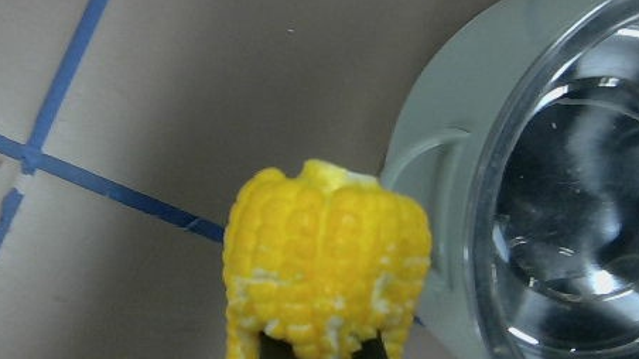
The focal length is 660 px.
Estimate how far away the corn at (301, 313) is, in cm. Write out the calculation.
Physical span ≈ 4.3 cm
Edge pixels: (226, 292), (403, 342)
Span in the image = √((403 − 226)² + (342 − 292)²) = 184 px
Depth = focal length × physical span ÷ span in the image = 660 × 4.3 ÷ 184 = 15.4 cm
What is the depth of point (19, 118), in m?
0.380
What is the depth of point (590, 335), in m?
0.388
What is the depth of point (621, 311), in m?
0.392
